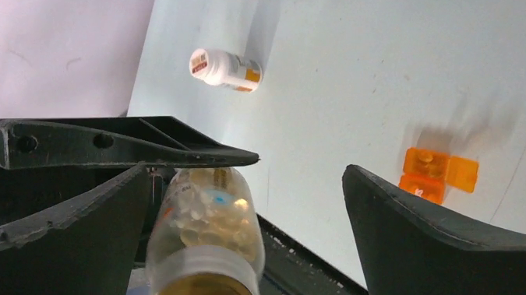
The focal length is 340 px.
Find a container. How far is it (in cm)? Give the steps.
Pixel: (218, 67)
Endpoints: (222, 85), (229, 53)
Apparent size = sqrt((229 - 222)^2 + (85 - 53)^2) = 33 px
Real size: about 4.5 cm
Depth = focal length * real size / apparent size = 340 * 4.5 / 33 = 46.4 cm
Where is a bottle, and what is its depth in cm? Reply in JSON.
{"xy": [204, 251], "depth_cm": 12.0}
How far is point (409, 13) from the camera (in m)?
0.370
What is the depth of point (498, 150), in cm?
31.3
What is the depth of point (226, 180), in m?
0.172
